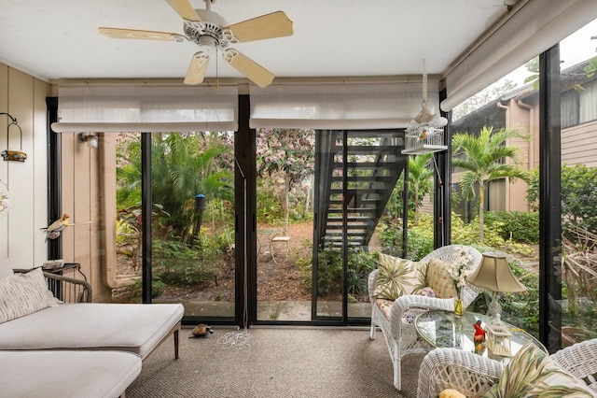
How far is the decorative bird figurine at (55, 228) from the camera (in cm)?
284.7
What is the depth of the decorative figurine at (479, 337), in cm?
156.0
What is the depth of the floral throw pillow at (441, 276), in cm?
237.1
